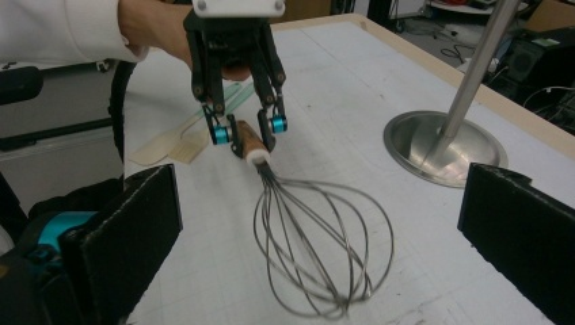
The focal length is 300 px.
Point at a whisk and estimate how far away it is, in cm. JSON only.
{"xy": [313, 243], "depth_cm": 27.6}
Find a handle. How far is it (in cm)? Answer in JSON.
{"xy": [256, 153], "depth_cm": 23.4}
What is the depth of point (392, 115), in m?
0.422
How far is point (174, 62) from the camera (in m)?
0.550
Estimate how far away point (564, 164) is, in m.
0.349
